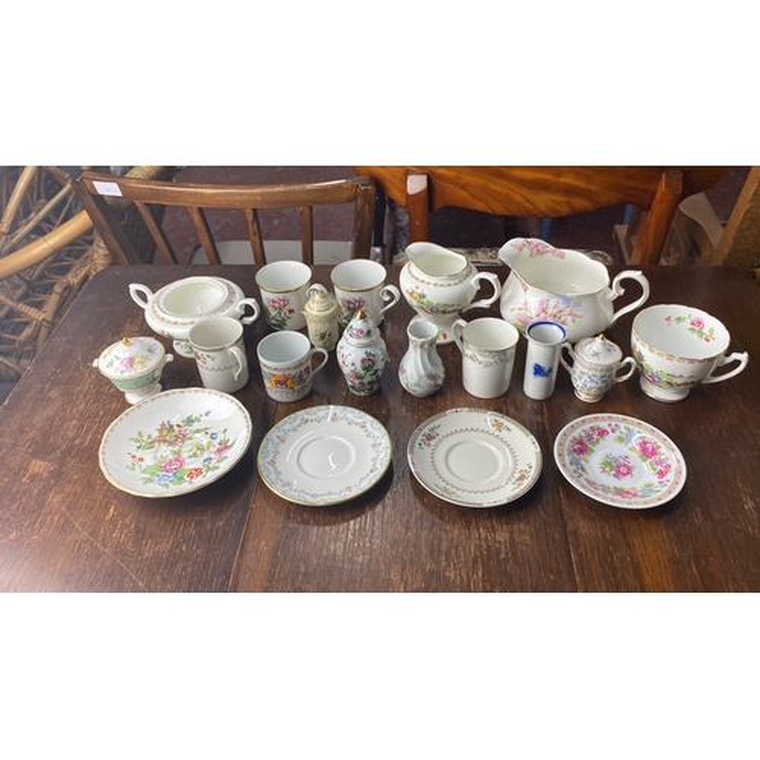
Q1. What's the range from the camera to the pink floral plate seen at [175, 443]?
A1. Roughly 90.5 cm from the viewpoint.

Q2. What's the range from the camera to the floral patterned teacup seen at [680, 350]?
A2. Roughly 96.3 cm from the viewpoint.

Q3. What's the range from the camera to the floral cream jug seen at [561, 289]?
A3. Roughly 101.2 cm from the viewpoint.

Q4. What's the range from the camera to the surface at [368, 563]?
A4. Roughly 80.5 cm from the viewpoint.

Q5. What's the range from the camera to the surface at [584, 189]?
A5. Roughly 119.2 cm from the viewpoint.

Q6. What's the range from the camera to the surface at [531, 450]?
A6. Roughly 87.8 cm from the viewpoint.

